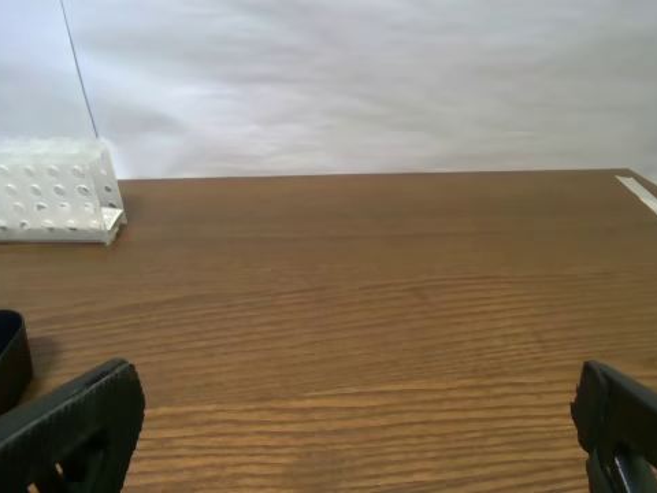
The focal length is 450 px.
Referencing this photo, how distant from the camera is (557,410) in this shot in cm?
29.8

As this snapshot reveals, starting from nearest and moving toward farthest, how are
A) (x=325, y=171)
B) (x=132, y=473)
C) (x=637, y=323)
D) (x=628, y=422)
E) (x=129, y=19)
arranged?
(x=628, y=422) → (x=132, y=473) → (x=637, y=323) → (x=129, y=19) → (x=325, y=171)

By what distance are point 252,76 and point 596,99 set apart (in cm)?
48.1

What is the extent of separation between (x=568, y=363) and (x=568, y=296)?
94 millimetres

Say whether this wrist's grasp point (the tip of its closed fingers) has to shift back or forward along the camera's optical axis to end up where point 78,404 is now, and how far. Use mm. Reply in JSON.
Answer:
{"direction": "back", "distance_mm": 17}

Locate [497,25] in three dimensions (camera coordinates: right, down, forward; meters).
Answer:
(0.214, -0.280, 0.551)

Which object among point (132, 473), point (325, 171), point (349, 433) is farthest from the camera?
point (325, 171)

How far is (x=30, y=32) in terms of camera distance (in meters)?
0.515

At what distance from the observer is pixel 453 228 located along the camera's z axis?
516mm

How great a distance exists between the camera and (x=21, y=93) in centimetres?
54.5

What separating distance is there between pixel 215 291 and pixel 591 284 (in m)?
0.363

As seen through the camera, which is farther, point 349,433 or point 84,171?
point 84,171

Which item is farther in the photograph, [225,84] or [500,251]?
[225,84]

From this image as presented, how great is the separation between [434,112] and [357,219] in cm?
20.3

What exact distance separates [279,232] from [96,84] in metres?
0.286

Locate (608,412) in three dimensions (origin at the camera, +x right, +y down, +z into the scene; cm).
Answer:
(5.1, 3.0, 7.6)

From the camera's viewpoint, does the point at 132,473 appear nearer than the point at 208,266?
Yes

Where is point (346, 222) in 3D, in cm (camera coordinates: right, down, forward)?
(2.2, -2.8, 52.2)

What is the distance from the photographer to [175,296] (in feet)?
1.324

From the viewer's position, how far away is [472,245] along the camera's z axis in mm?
481

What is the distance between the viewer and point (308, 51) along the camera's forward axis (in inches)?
21.64

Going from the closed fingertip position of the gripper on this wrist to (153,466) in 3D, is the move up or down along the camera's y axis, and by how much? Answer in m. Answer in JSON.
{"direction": "down", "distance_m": 0.099}

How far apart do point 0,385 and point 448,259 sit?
375 mm

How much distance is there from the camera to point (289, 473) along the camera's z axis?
10.32 inches

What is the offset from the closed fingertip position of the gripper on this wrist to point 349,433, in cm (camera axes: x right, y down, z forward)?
(0.7, 9.0, 18.8)

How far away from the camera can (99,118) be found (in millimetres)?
567

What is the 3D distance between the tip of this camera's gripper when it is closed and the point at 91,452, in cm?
5.3
